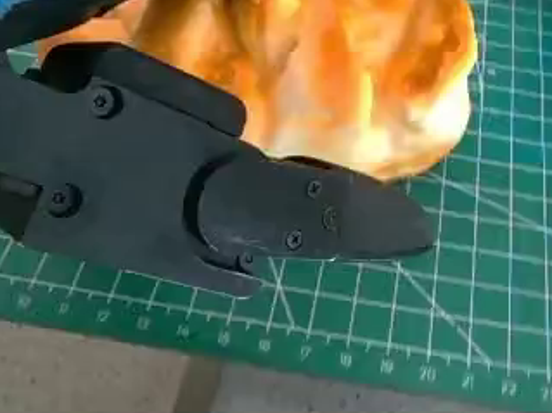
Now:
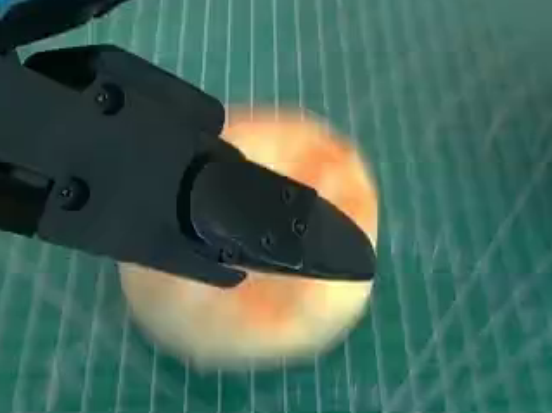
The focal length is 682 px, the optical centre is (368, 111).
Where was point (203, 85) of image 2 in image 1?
out of view
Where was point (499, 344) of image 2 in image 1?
hidden
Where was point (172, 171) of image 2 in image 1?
on the gripper
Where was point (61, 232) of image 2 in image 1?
on the gripper
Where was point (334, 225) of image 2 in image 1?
on the gripper
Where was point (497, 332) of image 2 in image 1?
out of view
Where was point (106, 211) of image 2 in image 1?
on the gripper
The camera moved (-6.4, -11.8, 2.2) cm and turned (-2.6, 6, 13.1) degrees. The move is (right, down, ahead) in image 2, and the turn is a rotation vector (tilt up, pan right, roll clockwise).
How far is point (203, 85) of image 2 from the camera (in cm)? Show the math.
Same point in image 1: out of view, so can't triangulate
Estimated depth ≈ 26.2 cm
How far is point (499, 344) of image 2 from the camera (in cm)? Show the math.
Same point in image 1: hidden, so can't triangulate
Estimated depth ≈ 20.9 cm
